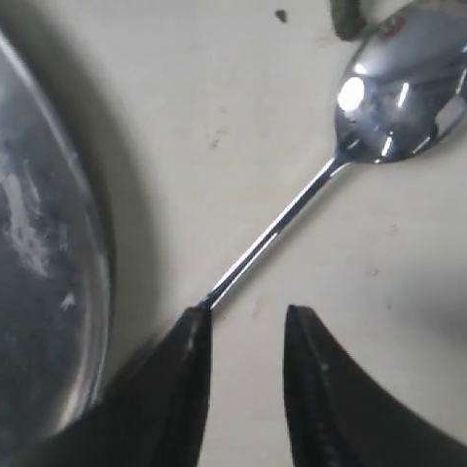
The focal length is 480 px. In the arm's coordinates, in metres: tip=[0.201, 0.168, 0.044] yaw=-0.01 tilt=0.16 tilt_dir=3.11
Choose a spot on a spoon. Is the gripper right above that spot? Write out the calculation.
Spoon: at (413, 78)
Spot straight below the gripper: (272, 251)
Offset right in the picture ≈ 0.038 m
Offset up in the picture ≈ 0.061 m
Picture right, in the arm's axes = (cos(yaw), sin(yaw)) = (cos(-0.01), sin(-0.01)) = (1.000, -0.010)
Picture up, in the arm's axes = (-sin(yaw), cos(yaw)) = (0.010, 1.000)
Move = offset right × picture right + offset up × picture up = 0.038 × (1.000, -0.010) + 0.061 × (0.010, 1.000) = (0.039, 0.061) m
New position = tip + move = (0.201, 0.168) + (0.039, 0.061) = (0.240, 0.229) m
Length of the move = √(0.039² + 0.061²) = 0.072 m
Lined up (within 0.02 m)? 0.072 ≥ 0.02, so no
